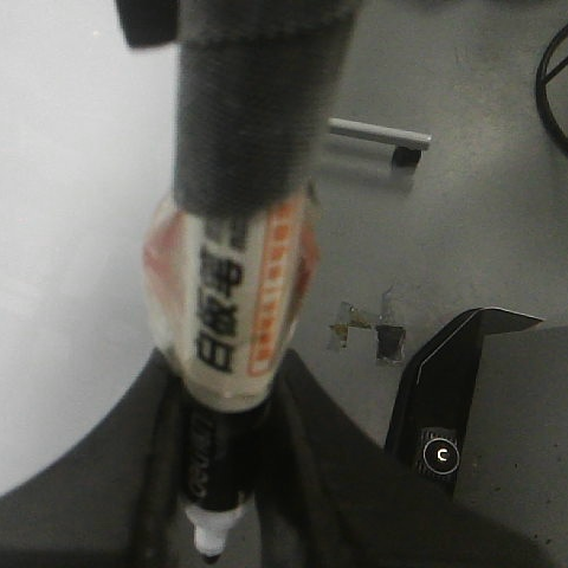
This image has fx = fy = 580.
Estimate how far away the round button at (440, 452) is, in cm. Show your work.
Real size ≈ 4.8 cm
Opposite edges: (440, 438), (440, 473)
Size in the image = 473 - 438 = 35 px
Depth = focal length · real size / size in the image = 580 · 4.8 / 35 = 79.5 cm
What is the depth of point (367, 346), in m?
1.021
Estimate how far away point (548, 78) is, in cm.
116.0
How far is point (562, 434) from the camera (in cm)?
59.0
